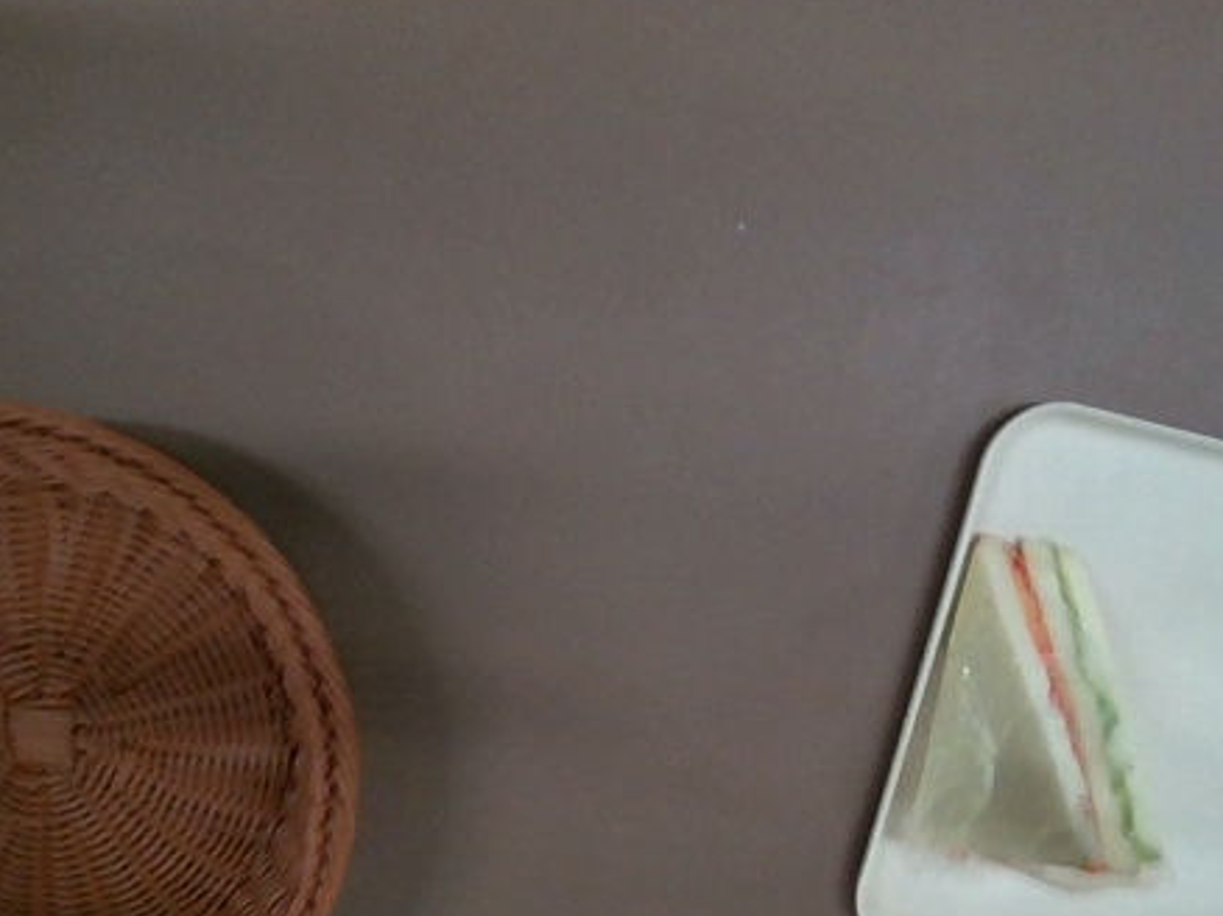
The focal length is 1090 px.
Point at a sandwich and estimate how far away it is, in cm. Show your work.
Position in the image: (1028, 786)
Edges: (1028, 869), (1079, 561)
Size in pixels = sqrt((1079 - 1028)^2 + (869 - 561)^2) = 312 px
Physical size ≈ 14.7 cm
Depth = focal length * physical size / size in pixels = 1090 * 14.7 / 312 = 51.4 cm
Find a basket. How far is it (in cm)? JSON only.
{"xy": [43, 730], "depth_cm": 47.3}
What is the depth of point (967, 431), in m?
0.476
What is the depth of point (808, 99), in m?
0.454
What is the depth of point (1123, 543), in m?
0.483
